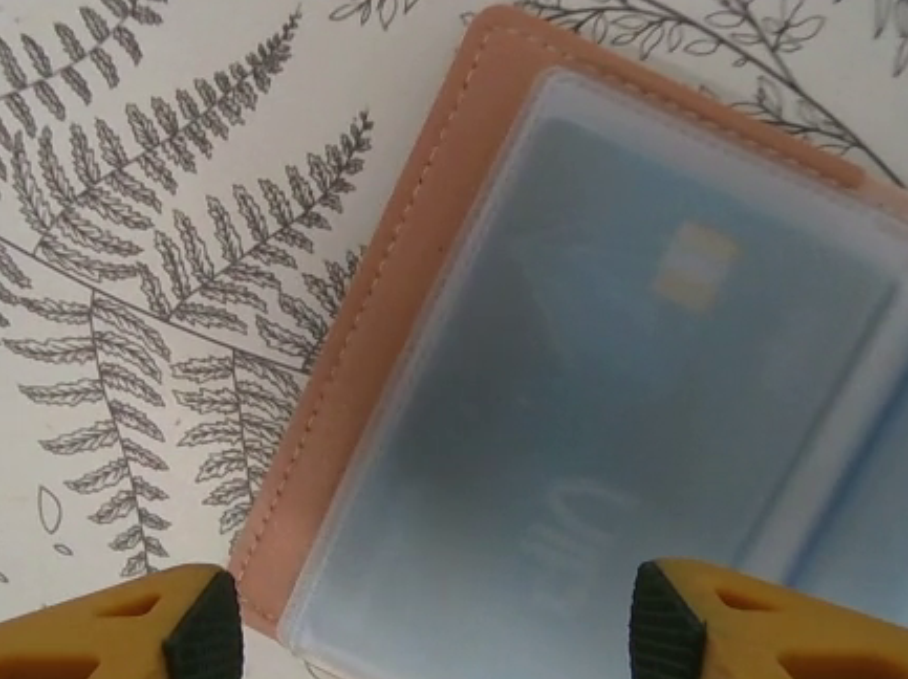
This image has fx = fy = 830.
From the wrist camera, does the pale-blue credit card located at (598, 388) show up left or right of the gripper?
right

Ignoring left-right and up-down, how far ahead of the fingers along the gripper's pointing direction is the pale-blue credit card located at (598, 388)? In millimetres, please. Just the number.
31

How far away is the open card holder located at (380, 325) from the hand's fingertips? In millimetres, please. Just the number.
43

